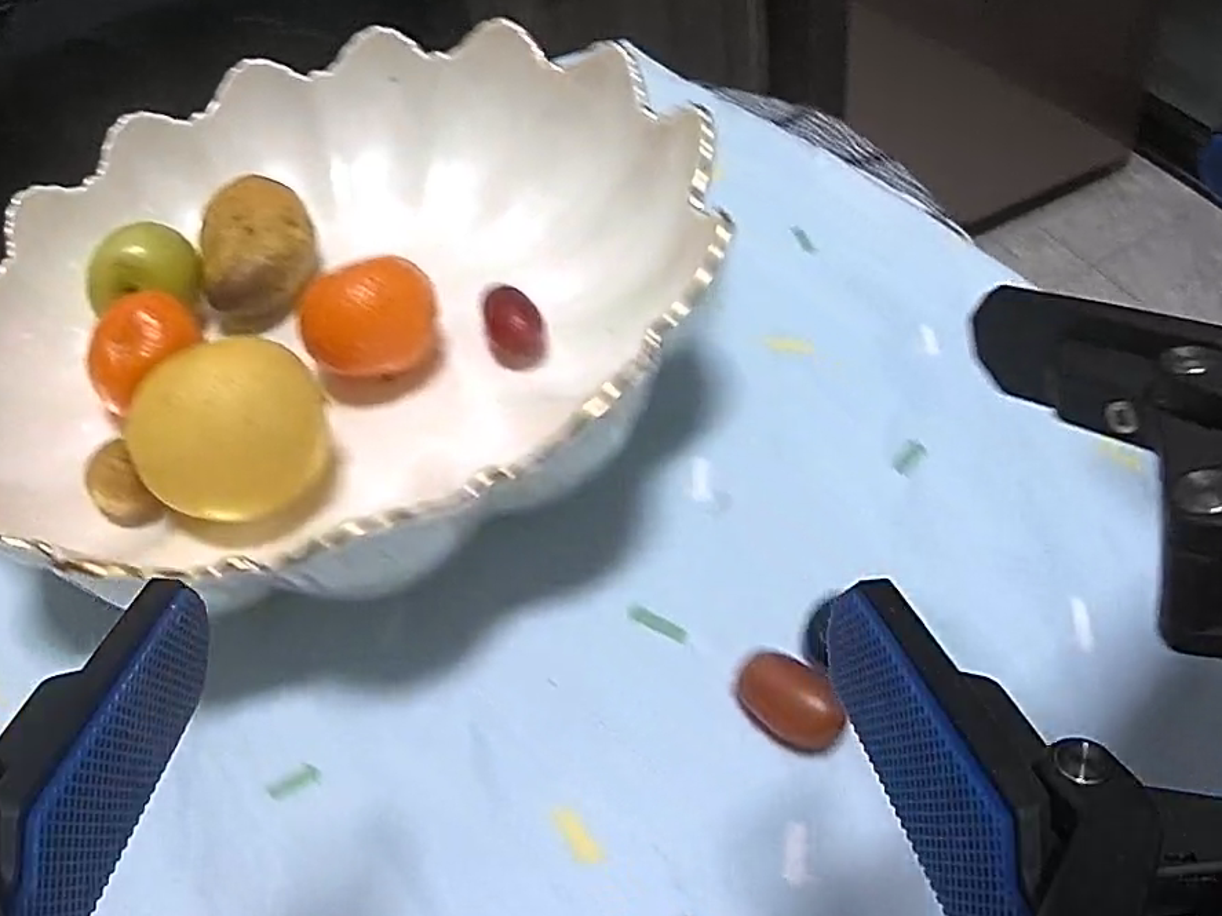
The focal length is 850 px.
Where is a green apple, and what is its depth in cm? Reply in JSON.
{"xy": [141, 256], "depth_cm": 30.1}
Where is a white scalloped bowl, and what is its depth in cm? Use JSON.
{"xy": [485, 163], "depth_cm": 35.9}
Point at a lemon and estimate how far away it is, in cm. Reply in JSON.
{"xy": [225, 430], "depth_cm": 22.1}
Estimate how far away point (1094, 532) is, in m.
0.20
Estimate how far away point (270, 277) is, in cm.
31.0
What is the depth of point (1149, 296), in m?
0.92
